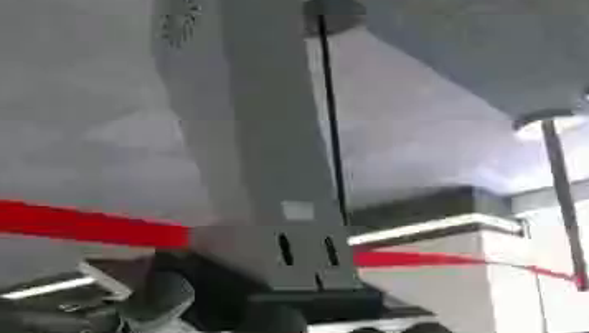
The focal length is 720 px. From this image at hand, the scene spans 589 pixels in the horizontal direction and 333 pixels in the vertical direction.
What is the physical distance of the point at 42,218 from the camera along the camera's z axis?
1062mm

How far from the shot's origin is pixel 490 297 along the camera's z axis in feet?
15.228

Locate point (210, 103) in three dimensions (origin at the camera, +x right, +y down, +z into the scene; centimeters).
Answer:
(-13.4, -10.0, 112.4)

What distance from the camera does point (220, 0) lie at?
1.147m

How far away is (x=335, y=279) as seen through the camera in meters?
1.075

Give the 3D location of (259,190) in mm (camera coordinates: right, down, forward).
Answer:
(-52, 35, 1049)

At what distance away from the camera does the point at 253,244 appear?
1.014 meters

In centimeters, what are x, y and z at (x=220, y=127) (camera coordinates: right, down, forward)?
(-11.6, -6.0, 109.8)

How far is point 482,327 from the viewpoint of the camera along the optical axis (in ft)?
15.182

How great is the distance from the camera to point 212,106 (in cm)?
111.8

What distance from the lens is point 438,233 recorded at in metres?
5.127

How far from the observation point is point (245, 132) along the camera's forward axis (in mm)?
1074

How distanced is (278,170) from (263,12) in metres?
0.295
